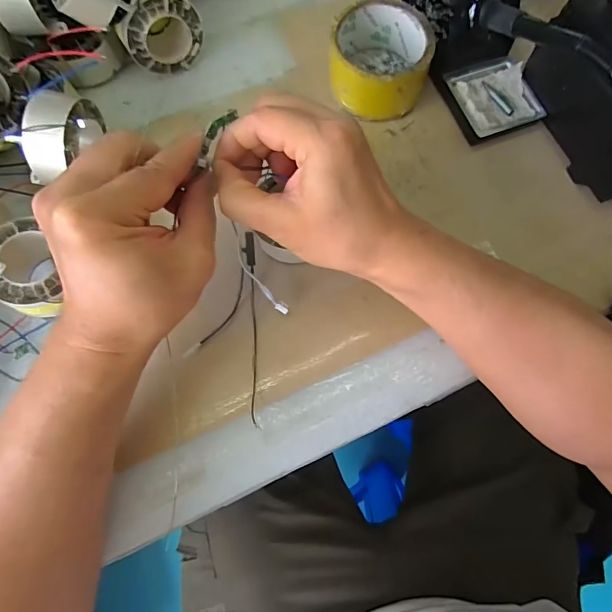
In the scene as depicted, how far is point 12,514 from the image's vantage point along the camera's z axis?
0.22 meters

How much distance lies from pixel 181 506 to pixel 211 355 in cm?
10.5

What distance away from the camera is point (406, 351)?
1.017ft

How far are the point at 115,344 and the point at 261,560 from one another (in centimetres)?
27.5

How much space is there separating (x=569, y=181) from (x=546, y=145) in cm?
3.9

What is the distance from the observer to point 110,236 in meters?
0.20

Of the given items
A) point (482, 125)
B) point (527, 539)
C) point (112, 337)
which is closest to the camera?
point (112, 337)

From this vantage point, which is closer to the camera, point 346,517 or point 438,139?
point 438,139

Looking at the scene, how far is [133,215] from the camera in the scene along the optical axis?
212 mm

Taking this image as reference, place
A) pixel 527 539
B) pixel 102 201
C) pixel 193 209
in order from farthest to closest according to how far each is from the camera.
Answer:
pixel 527 539 → pixel 193 209 → pixel 102 201

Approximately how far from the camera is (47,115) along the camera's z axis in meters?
0.31

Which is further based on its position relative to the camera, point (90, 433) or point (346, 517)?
point (346, 517)

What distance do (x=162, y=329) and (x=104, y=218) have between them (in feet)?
0.22

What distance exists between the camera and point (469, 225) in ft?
1.05

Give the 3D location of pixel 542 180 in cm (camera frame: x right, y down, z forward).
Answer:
(20.5, -10.9, 34.0)

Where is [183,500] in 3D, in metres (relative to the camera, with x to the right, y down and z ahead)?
(-0.083, 0.134, 0.290)

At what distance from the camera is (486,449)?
18.78 inches

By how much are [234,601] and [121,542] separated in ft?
0.54

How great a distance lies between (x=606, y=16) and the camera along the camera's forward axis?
287 mm

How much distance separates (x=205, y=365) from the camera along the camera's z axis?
0.32 m

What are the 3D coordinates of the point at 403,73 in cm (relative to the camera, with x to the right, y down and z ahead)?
(7.9, -18.7, 32.9)

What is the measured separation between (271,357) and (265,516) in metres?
0.18

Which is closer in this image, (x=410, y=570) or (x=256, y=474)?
(x=256, y=474)
